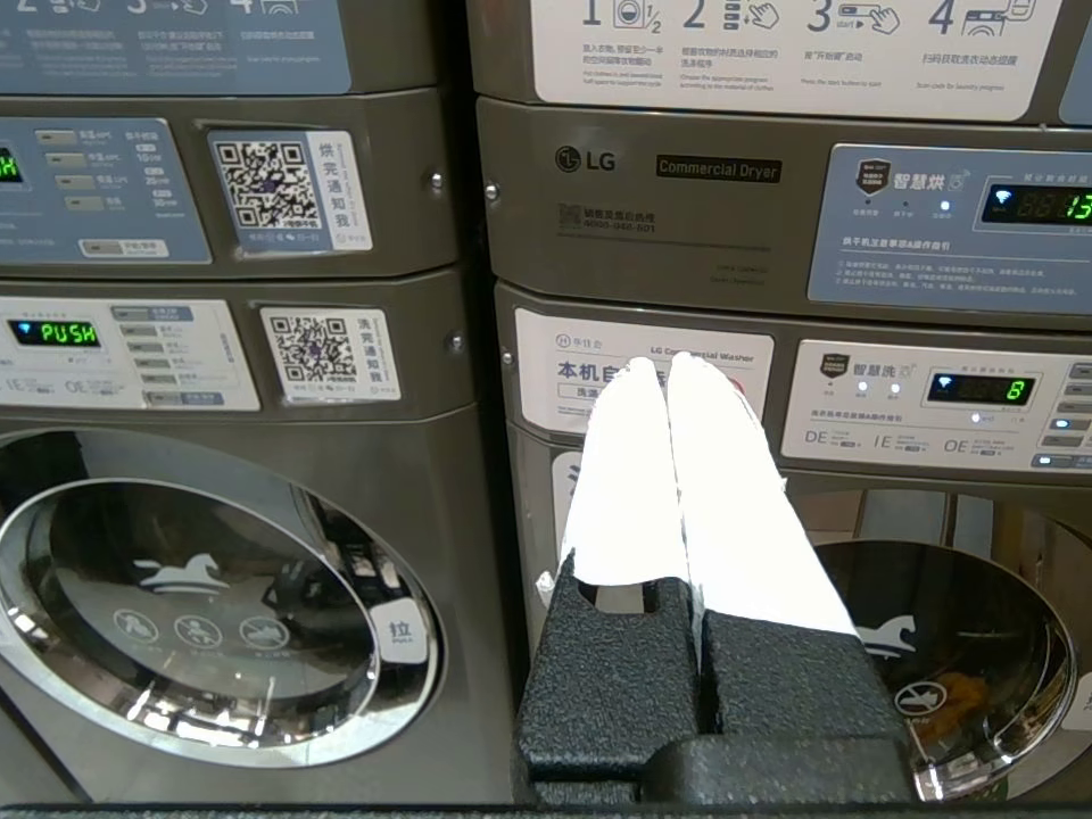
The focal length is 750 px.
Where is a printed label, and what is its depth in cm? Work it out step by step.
Pixel: (921, 60)
Edges: (534, 60), (1042, 60)
Size in pixels = 1042 − 534 = 508 px
Actual size ≈ 28.6 cm
Depth = focal length × actual size / size in pixels = 750 × 28.6 / 508 = 42.2 cm
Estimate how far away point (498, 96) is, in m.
0.474
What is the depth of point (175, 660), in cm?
87.2
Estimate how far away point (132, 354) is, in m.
0.601
